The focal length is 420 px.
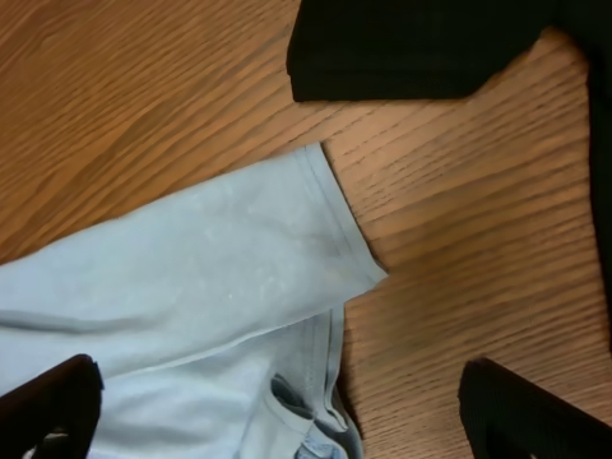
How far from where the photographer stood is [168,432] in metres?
0.277

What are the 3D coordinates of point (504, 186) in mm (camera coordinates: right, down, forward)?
(102, -22, 220)

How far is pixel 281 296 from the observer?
0.822 ft

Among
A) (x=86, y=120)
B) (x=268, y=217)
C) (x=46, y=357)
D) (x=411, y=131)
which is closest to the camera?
(x=411, y=131)

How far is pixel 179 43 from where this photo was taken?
24.9 centimetres

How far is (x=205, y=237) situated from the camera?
10.13 inches

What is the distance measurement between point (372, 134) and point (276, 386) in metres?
0.163

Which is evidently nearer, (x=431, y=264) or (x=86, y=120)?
(x=431, y=264)

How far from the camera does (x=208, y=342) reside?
264 millimetres

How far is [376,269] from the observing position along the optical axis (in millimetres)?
236

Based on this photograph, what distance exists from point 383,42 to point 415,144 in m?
0.055

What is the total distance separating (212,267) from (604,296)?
0.213 metres

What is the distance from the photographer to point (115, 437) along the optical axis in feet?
0.941

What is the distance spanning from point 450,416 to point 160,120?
247 millimetres

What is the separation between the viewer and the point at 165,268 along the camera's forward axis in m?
0.266

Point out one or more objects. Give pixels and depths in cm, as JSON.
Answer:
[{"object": "sleeve", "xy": [245, 267], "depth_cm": 25.4}]

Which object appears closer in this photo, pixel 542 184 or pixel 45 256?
pixel 542 184

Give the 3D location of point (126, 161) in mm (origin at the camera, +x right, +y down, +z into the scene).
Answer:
(-118, -45, 264)
